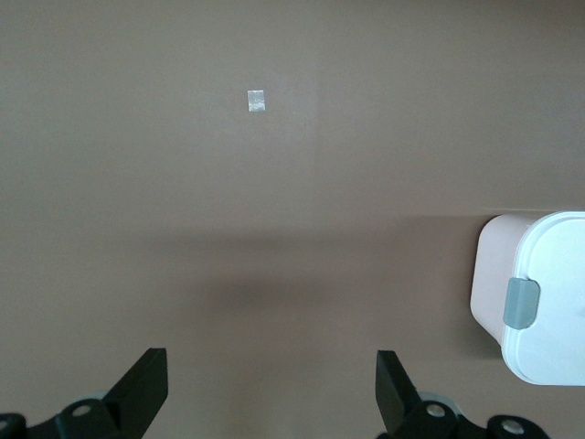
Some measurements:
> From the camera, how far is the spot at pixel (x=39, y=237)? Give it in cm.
Approx. 53.4 centimeters
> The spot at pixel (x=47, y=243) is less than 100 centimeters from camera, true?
Yes
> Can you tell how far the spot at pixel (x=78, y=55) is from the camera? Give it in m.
Approx. 0.492 meters
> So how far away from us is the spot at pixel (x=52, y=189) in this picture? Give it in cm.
Approx. 52.2 centimeters
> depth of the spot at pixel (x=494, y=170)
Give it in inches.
Approx. 22.1 inches
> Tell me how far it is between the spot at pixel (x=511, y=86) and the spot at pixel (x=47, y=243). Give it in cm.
Approx. 75.2 centimeters
